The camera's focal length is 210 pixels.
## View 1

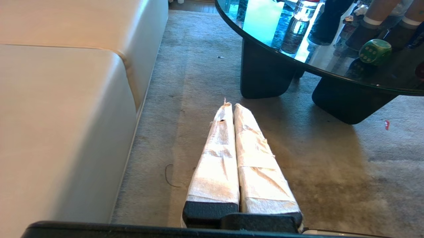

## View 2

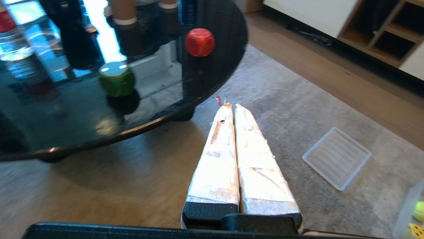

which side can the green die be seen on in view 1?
right
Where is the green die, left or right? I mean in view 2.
left
